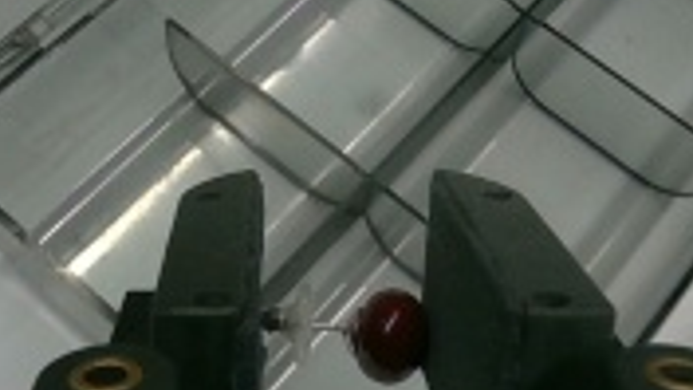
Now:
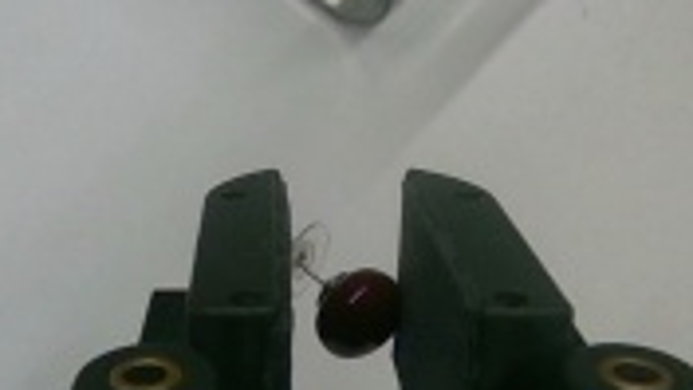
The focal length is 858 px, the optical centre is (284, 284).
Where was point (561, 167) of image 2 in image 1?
out of view
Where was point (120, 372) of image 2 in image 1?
on the gripper
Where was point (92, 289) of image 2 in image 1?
out of view
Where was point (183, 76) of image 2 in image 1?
out of view
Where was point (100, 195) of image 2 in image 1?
out of view
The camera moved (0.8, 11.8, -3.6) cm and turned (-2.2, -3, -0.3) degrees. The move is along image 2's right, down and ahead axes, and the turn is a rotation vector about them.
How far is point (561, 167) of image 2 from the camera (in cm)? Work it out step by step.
In image 1: out of view, so can't triangulate
Depth ≈ 20.5 cm
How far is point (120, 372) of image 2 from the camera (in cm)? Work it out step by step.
In image 1: it moves with the camera, so can't triangulate
Depth ≈ 7.7 cm
